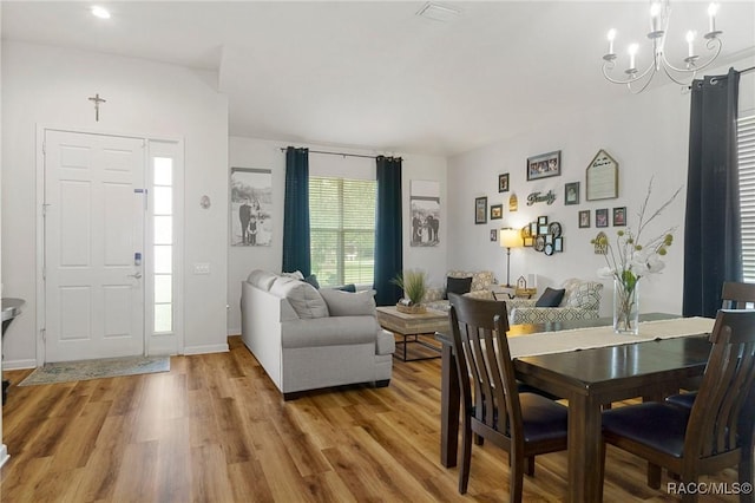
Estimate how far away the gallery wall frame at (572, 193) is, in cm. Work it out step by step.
Edges: (571, 182), (571, 205)
Physical span ≈ 28.7 cm
Apparent span = 205 − 182 = 23 px
Focal length ≈ 440 px
Depth = focal length × physical span / apparent span = 440 × 28.7 / 23 = 549.0 cm
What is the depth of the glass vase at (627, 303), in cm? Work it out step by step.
Edges: (618, 280), (618, 333)
Physical span ≈ 30.6 cm
Apparent span = 333 − 280 = 53 px
Depth = focal length × physical span / apparent span = 440 × 30.6 / 53 = 254.0 cm
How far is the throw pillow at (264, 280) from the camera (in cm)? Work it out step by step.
Edges: (249, 273), (272, 283)
Physical span ≈ 27.3 cm
Apparent span = √((272 − 249)² + (283 − 273)²) = 25 px
Depth = focal length × physical span / apparent span = 440 × 27.3 / 25 = 480.5 cm
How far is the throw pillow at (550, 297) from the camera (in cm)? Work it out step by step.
Edges: (535, 306), (565, 289)
Physical span ≈ 39.0 cm
Apparent span = √((565 − 535)² + (306 − 289)²) = 34 px
Depth = focal length × physical span / apparent span = 440 × 39.0 / 34 = 504.7 cm
